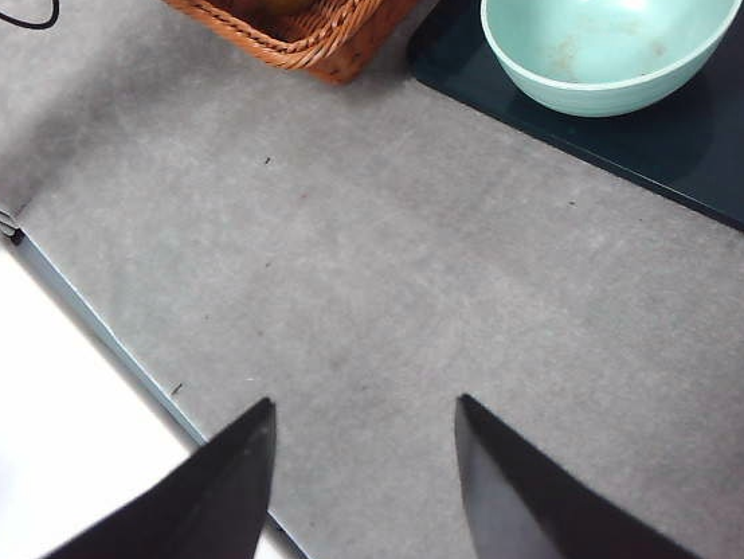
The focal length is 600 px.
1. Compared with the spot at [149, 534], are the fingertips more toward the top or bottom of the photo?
Top.
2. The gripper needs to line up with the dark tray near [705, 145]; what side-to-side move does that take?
Right: 17.3 centimeters.
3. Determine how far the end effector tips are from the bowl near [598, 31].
31.5 centimeters.
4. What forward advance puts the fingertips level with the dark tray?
20.5 centimeters.
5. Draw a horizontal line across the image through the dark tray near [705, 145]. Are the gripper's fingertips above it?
No.
